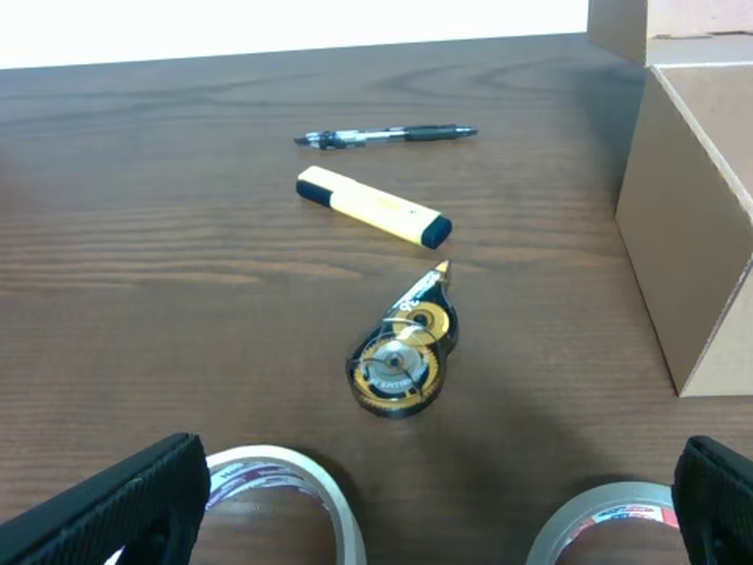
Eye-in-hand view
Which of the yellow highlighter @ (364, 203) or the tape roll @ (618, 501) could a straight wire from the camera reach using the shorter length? The tape roll
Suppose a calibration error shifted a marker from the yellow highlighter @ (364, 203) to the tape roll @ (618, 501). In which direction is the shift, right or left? Right
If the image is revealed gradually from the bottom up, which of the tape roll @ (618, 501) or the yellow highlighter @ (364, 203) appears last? The yellow highlighter
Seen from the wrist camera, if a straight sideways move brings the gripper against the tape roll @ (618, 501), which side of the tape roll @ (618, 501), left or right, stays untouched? Right
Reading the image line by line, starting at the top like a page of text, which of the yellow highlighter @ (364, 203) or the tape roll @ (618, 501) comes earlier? The yellow highlighter
